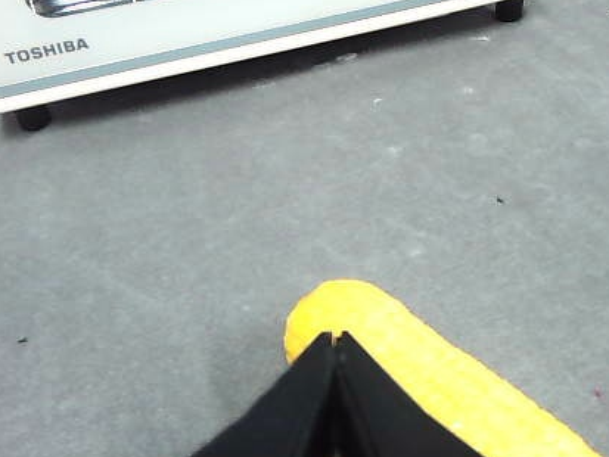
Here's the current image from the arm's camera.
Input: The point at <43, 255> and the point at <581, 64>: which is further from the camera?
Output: point at <581, 64>
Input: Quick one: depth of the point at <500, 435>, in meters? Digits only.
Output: 0.173
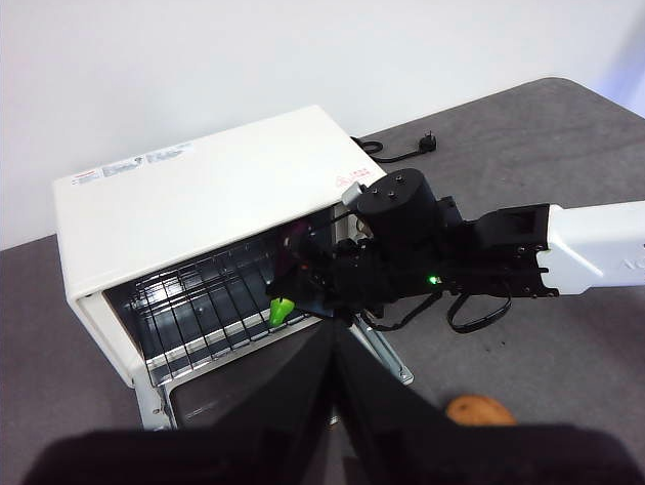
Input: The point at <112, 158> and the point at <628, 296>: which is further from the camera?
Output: point at <112, 158>
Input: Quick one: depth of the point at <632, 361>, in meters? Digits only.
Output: 0.579
